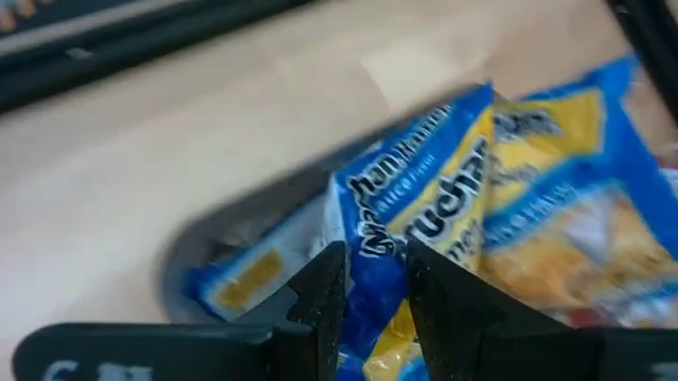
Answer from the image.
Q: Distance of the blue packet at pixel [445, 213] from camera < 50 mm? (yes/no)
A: no
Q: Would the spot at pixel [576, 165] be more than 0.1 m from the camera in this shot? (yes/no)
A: yes
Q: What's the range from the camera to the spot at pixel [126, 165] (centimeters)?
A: Around 18.9 cm.
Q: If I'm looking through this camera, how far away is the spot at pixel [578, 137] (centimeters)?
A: About 15.6 cm.
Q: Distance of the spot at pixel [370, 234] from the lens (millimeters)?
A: Depth: 110 mm.
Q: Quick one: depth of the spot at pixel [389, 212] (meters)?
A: It's about 0.121 m away.
